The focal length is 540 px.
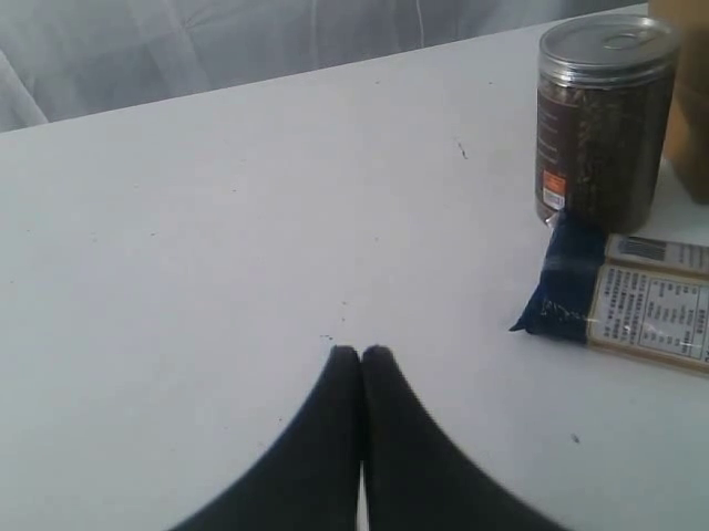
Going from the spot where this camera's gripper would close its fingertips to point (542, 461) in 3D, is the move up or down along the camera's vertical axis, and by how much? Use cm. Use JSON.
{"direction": "down", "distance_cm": 6.7}

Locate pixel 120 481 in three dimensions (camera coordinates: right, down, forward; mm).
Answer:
(-120, 124, 282)

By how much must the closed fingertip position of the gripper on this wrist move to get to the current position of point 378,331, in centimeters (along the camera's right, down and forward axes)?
(1.3, 2.2, 20.5)

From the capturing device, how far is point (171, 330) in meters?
0.36

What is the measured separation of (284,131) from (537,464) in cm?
41.8

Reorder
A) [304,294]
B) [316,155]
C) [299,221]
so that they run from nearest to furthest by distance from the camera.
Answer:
[304,294]
[299,221]
[316,155]

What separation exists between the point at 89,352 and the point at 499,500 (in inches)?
14.01

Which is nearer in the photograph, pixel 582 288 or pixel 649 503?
pixel 649 503

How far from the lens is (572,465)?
0.795 ft

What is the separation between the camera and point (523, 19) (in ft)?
2.30

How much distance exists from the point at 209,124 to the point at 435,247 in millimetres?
358

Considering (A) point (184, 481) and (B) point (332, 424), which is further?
(A) point (184, 481)

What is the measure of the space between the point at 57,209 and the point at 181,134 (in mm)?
154

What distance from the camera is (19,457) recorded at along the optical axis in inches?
12.06

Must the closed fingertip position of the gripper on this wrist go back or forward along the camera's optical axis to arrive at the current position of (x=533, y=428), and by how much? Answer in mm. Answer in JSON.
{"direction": "forward", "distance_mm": 139}

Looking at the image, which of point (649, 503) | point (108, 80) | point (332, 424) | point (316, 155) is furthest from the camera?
point (108, 80)

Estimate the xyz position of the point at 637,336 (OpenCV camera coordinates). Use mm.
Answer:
(136, 46, 264)

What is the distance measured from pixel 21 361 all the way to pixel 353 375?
353 millimetres

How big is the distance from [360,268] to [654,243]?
176 mm

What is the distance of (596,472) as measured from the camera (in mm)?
238

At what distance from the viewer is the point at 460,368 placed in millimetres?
293

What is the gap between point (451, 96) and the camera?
55.3cm

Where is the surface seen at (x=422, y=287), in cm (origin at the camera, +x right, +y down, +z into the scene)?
(4.4, 3.0, 34.7)

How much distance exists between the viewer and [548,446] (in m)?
0.25

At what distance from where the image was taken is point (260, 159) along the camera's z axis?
1.731ft

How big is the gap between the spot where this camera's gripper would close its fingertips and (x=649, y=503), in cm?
17.6

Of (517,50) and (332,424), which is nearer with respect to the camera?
(332,424)
